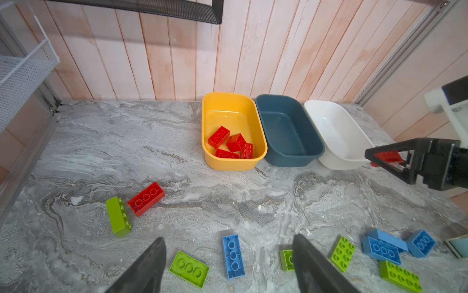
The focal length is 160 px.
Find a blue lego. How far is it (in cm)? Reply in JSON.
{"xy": [234, 264], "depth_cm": 29.8}
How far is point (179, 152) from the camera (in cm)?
43.6
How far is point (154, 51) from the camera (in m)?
0.465
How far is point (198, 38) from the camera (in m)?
0.466
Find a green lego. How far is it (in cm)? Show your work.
Location: (187, 267)
Edges: (173, 260), (205, 278)
Apparent size = sqrt((205 - 173)**2 + (278 - 260)**2) = 37 px
Actual size ~ 6.3 cm
Distance from the camera = focal length * actual size / apparent size = 160 * 6.3 / 37 = 27.2 cm
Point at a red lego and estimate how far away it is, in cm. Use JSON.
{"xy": [140, 204], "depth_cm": 33.6}
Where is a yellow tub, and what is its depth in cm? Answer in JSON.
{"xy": [228, 110], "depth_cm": 54.9}
